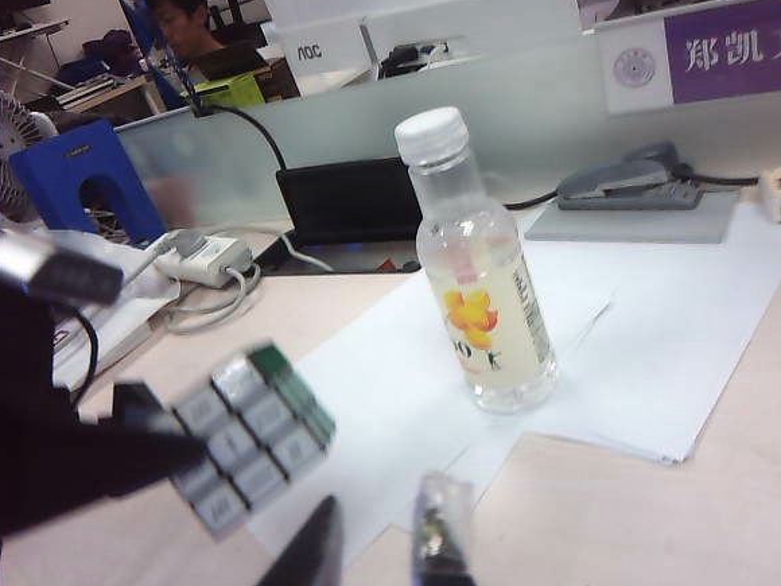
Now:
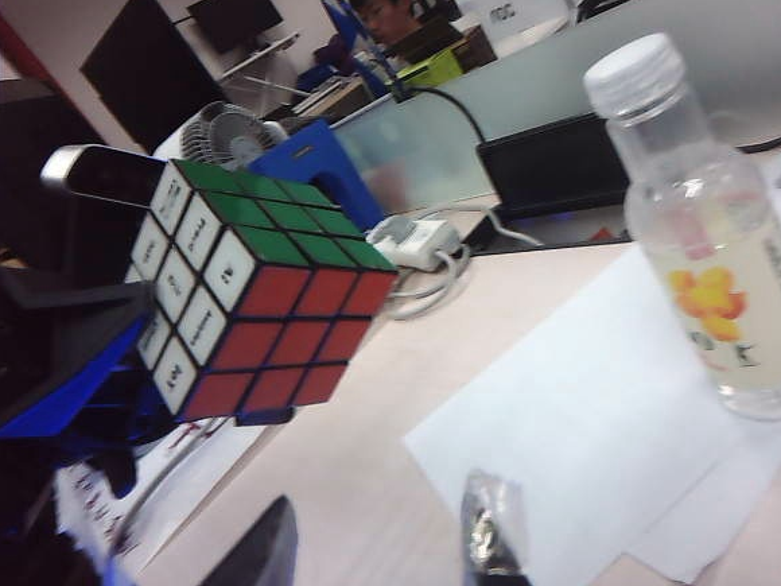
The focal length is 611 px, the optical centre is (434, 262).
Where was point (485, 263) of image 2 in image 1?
[277, 283]
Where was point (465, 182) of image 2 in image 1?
[259, 204]
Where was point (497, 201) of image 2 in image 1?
[291, 226]
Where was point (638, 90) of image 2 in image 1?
[436, 148]
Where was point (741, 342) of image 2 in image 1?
[491, 350]
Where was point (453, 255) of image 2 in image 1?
[244, 273]
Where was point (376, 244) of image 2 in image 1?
[159, 256]
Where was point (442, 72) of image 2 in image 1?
[243, 94]
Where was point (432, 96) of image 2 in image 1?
[236, 117]
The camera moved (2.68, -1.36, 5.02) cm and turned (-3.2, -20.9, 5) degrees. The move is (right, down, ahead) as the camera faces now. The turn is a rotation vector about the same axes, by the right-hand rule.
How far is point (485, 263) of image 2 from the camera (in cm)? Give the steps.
Same point in image 1: (277, 283)
Lens distortion: small
With the camera's turn undone = (277, 283) rotated by (3.2, 20.9, -5) degrees = (504, 252)
Parallax in x = 504 - 485 = 19 px
Pixels from centre = 504 - 434 = 70 px
Depth = (focal length * move right - pixels from centre * move ahead) / parallax = (611 * 2.68 - 70 * 5.02) / 19 = (1637.48 - 351.4) / 19 = 1286.08 / 19 = 67.7 cm
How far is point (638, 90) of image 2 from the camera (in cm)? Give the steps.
Same point in image 1: (436, 148)
Lens distortion: small
With the camera's turn undone = (436, 148) rotated by (3.2, 20.9, -5) degrees = (658, 93)
Parallax in x = 658 - 638 = 20 px
Pixels from centre = 658 - 434 = 224 px
Depth = (focal length * move right - pixels from centre * move ahead) / parallax = (611 * 2.68 - 224 * 5.02) / 20 = (1637.48 - 1124.48) / 20 = 513 / 20 = 25.6 cm
